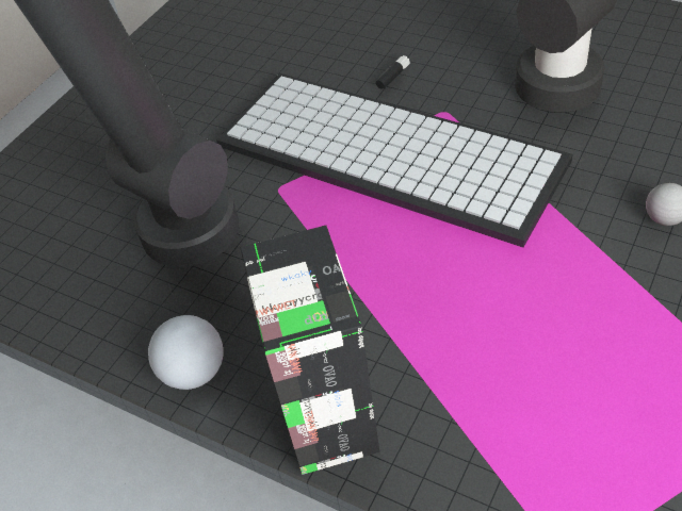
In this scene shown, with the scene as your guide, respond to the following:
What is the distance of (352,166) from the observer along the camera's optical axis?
845 mm

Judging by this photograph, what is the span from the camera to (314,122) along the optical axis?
89.8 centimetres

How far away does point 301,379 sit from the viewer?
548mm

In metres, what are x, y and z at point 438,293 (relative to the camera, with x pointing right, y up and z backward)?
(0.089, -0.034, -0.747)

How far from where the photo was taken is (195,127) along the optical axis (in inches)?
37.09

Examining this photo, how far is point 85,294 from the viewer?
79.1 centimetres

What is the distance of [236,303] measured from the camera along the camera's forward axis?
764 mm

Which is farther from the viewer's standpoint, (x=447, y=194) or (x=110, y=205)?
(x=110, y=205)

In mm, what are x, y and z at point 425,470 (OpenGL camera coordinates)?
(66, -166, -635)

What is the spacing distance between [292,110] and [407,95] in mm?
135

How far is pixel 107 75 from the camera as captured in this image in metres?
0.628

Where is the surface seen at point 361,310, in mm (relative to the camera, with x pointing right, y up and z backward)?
(19, -50, -743)

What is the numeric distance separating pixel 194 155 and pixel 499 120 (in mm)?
352

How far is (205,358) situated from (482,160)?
1.152 feet

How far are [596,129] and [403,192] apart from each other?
22.7 cm

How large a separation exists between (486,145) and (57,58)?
0.434m

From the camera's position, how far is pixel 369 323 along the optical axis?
733mm

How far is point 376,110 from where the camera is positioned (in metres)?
0.901

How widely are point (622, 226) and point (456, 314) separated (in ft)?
0.622
